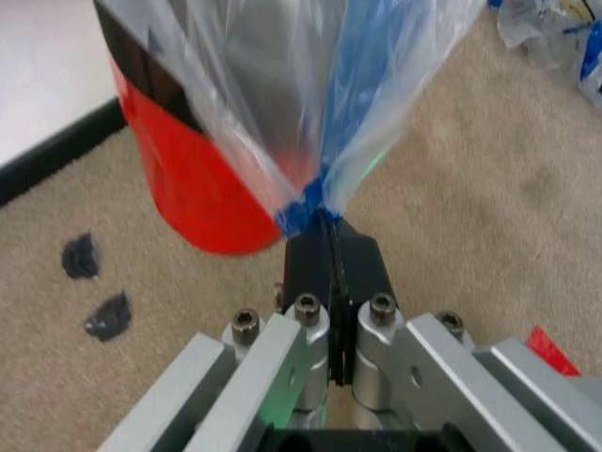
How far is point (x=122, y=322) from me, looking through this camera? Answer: 17.7 inches.
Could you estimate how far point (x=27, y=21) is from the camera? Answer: 15.2 inches.
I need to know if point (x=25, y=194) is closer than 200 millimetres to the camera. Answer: No.
